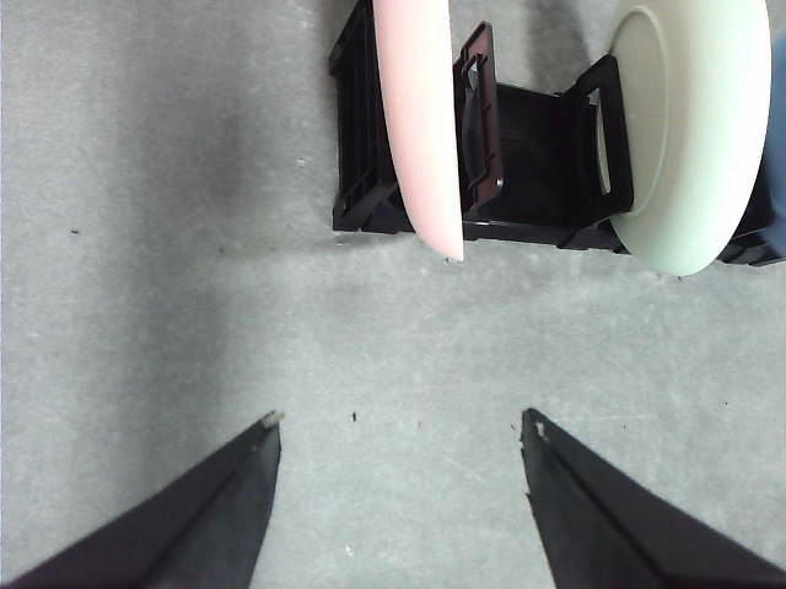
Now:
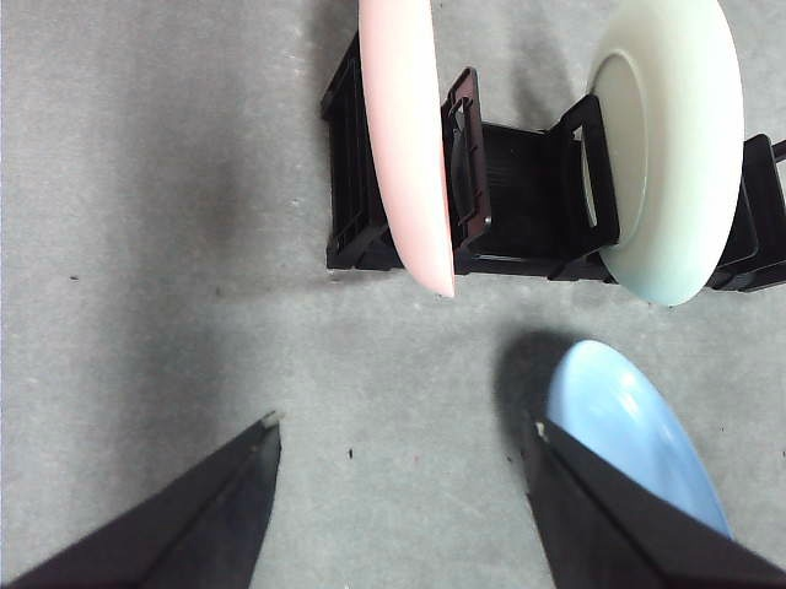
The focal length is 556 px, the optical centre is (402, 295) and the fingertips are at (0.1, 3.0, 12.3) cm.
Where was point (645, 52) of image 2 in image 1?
[669, 10]
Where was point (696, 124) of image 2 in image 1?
[721, 85]
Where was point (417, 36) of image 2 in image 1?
out of view
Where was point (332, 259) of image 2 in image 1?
[338, 220]
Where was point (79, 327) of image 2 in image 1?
[80, 281]
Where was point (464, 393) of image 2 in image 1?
[469, 360]
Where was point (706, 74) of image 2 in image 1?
[733, 32]
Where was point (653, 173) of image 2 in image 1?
[672, 138]
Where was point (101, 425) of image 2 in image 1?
[103, 381]
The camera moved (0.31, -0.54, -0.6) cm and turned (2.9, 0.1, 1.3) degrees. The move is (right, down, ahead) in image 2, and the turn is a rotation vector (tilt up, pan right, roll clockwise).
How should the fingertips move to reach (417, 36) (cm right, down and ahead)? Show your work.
In image 1: out of view, so can't triangulate
Estimated depth ≈ 21.6 cm
Right of the camera = (x - centre x) × depth / focal length = (417 - 402) × 21.6 / 556 = 0.6 cm
Down from the camera = (y - centre y) × depth / focal length = (36 - 295) × 21.6 / 556 = -10.1 cm
From the fingertips = (right, down, depth) - fingertips = (0.6, -10.1, 21.6) - (0.1, 3.0, 12.3) = (0.5, -13.1, 9.3) cm
Between the fingers? no
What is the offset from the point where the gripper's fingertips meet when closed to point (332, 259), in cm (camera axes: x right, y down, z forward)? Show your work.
In image 1: (338, 220)
Lens distortion: small
Corrected for the turn = (338, 220) rotated by (-2.9, -0.1, -1.3) degrees = (336, 250)
Disparity in y = 250 - 259 = -9 px, too small to triangulate
Estimated depth ≈ 34.9 cm
Right of the camera = (x - centre x) × depth / focal length = (332 - 402) × 34.9 / 556 = -4.4 cm
Down from the camera = (y - centre y) × depth / focal length = (259 - 295) × 34.9 / 556 = -2.3 cm
From the fingertips = (right, down, depth) - fingertips = (-4.4, -2.3, 34.9) - (0.1, 3.0, 12.3) = (-4.5, -5.3, 22.6) cm
Between the fingers? no
